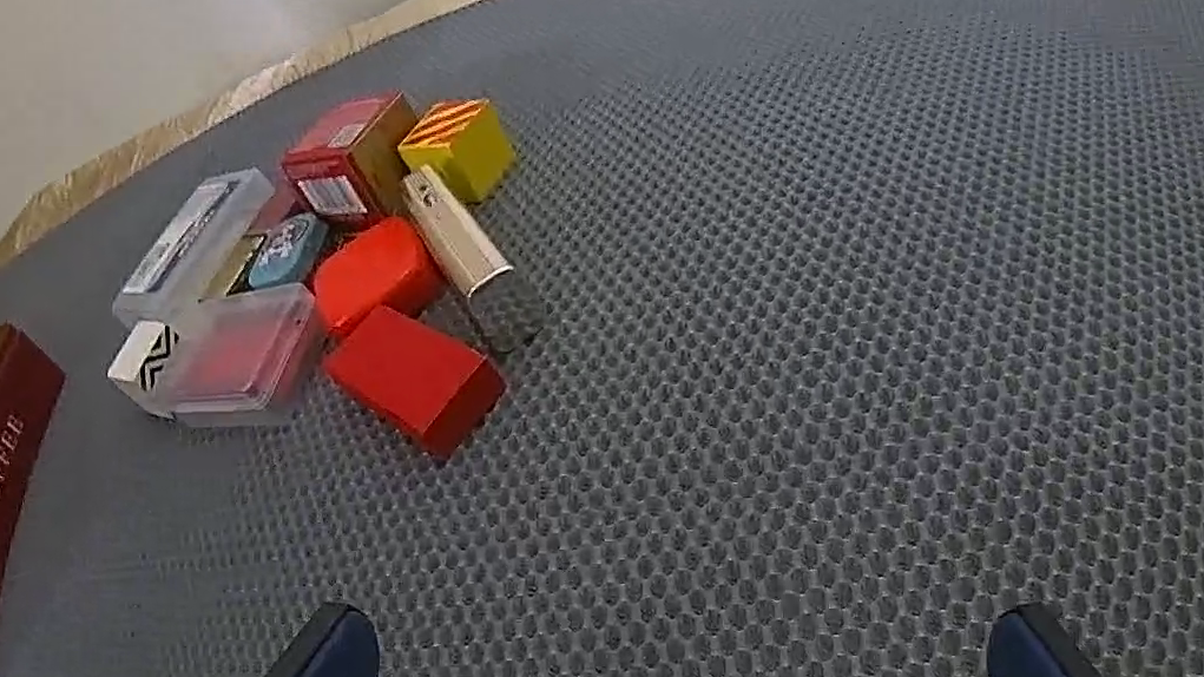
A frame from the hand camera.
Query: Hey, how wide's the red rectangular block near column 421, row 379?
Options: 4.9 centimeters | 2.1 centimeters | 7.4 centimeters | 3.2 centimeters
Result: 3.2 centimeters
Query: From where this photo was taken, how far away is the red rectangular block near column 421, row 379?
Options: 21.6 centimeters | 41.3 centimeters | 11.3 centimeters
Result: 21.6 centimeters
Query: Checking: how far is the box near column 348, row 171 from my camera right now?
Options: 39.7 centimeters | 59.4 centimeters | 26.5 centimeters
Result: 26.5 centimeters
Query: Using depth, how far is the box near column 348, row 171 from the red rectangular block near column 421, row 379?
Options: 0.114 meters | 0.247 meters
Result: 0.114 meters
